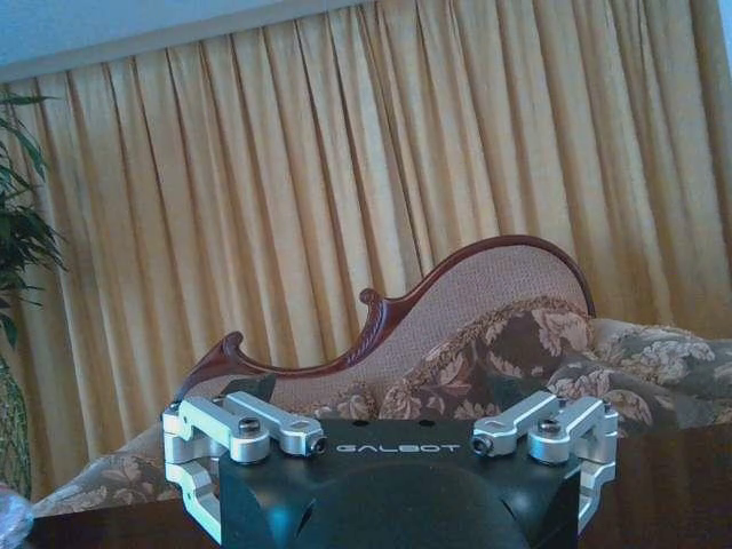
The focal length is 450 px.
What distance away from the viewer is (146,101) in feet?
7.513

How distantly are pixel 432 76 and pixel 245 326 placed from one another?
1.569 meters

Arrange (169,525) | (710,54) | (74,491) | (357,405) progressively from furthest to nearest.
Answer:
1. (710,54)
2. (357,405)
3. (74,491)
4. (169,525)

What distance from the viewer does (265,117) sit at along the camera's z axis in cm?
224.6

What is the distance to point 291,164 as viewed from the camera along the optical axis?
224.5 centimetres

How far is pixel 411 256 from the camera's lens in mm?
2203

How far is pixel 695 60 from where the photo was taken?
208.6 centimetres

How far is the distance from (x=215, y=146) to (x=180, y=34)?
55.0 centimetres

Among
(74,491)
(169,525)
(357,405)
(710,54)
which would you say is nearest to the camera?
(169,525)

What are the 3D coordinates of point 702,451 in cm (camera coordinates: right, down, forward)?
(36.1, 18.3, 46.9)

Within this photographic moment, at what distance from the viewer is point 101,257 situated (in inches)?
91.75

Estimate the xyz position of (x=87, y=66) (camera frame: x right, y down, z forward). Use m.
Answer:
(-1.421, -1.098, 2.306)

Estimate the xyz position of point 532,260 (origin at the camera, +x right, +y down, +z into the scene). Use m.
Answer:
(0.624, -0.064, 1.627)

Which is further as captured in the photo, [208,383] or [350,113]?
[350,113]

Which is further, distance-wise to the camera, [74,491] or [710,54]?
[710,54]

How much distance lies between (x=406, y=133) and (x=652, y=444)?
1933 millimetres

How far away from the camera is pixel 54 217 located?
2.330 metres

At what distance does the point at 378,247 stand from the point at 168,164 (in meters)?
1.162

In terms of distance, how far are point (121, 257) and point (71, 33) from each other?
1.036 meters

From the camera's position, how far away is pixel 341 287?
88.44 inches

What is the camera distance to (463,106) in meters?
2.193

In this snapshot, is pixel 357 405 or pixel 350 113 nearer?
pixel 357 405

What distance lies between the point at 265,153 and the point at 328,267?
653 millimetres
